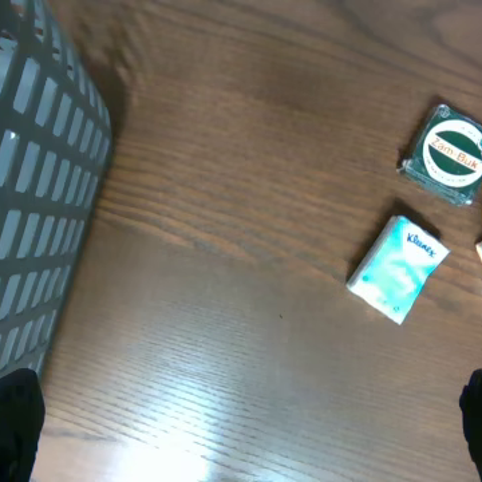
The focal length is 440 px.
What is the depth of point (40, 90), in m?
0.221
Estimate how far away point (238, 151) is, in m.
0.386
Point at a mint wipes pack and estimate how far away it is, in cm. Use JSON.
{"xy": [407, 253], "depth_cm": 34.8}
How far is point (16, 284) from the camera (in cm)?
26.1
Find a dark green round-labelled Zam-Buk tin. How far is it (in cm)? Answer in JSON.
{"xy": [457, 146], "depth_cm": 35.9}
